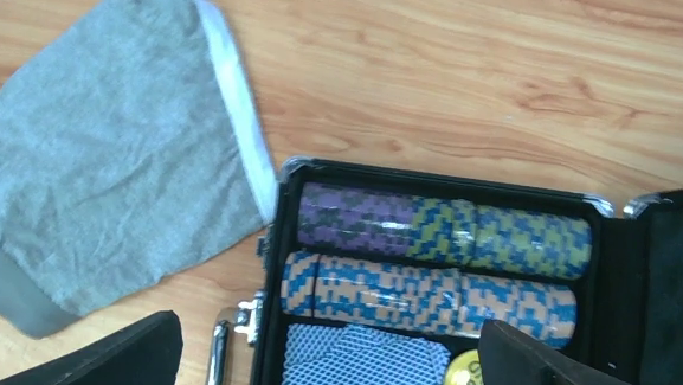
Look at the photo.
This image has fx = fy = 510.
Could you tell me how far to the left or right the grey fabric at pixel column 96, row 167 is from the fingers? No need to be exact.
155 mm to the left
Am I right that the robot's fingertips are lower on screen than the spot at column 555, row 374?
no
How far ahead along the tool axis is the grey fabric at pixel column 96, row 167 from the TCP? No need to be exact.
172 mm
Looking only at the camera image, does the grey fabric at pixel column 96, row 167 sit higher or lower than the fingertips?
higher
